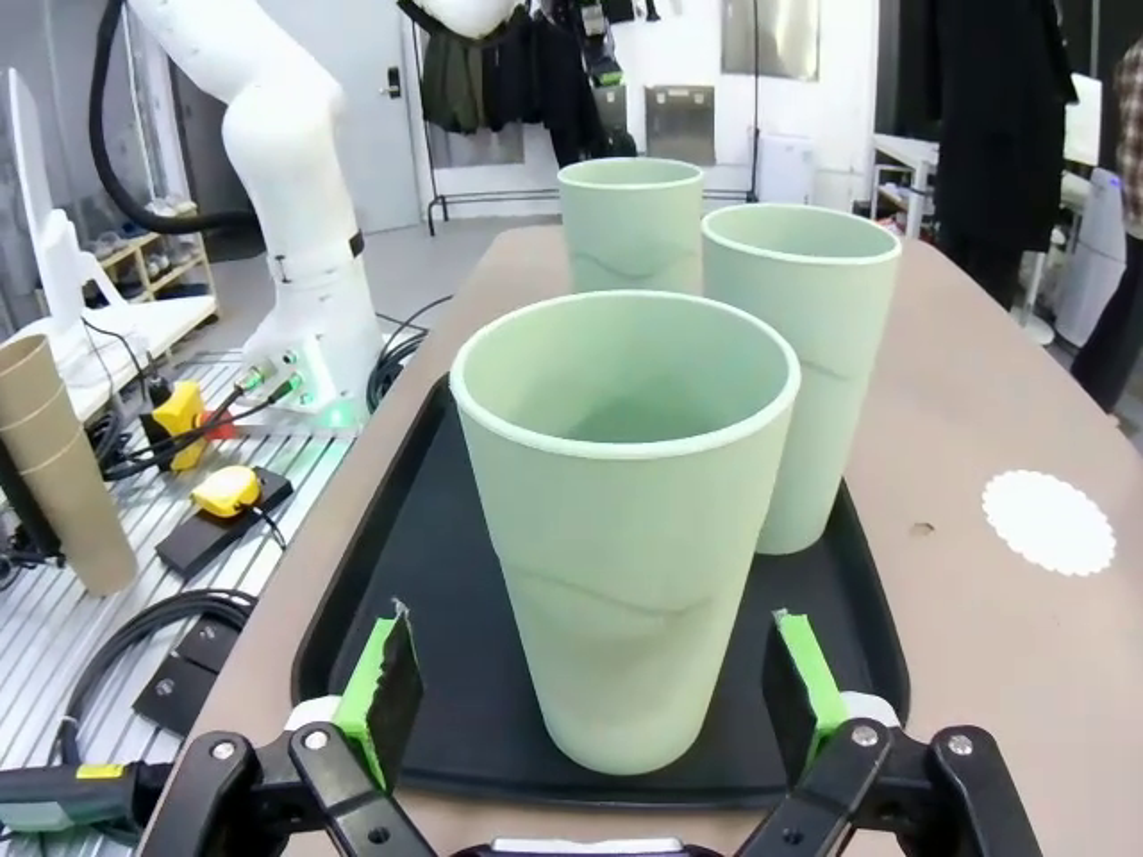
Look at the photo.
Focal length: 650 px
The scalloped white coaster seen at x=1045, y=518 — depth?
Roughly 32.0 centimeters.
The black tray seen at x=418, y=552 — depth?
Roughly 33.4 centimeters.
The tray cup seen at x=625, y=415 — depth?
Roughly 21.1 centimeters.
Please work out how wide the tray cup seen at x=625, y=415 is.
7.1 centimeters
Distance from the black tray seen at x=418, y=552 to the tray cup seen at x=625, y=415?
roughly 17.2 centimeters
